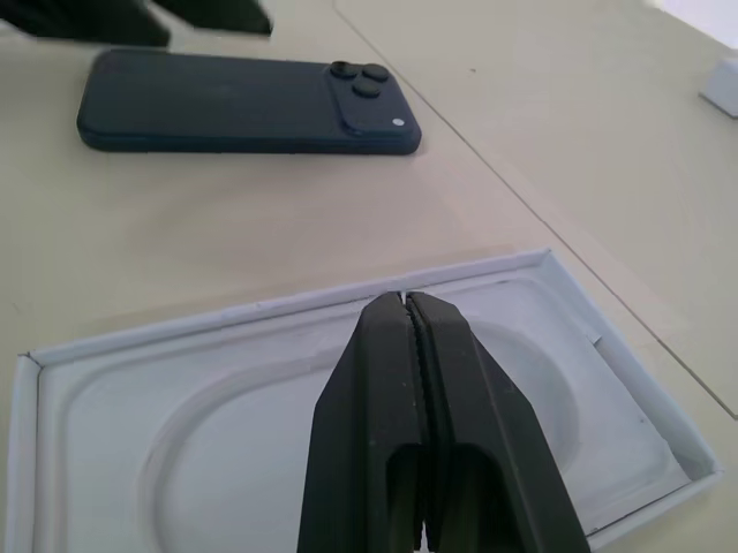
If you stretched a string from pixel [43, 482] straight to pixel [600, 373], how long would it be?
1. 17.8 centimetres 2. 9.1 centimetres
1
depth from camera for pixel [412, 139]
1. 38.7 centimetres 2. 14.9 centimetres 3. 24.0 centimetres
3
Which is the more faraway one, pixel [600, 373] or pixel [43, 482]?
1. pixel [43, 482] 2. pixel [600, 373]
2
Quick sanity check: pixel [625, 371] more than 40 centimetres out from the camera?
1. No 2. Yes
1
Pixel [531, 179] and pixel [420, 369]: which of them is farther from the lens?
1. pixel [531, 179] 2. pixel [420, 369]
1
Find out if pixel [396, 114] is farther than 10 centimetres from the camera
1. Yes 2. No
1
